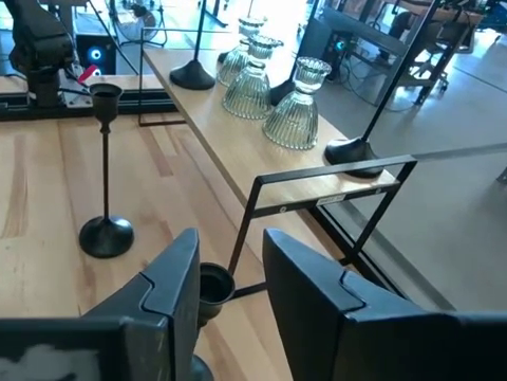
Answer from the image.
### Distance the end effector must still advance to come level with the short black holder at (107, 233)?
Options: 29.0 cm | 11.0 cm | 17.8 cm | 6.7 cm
29.0 cm

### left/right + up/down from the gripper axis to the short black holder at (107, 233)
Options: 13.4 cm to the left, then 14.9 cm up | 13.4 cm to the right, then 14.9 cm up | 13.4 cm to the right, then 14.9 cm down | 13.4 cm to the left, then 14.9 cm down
13.4 cm to the left, then 14.9 cm down

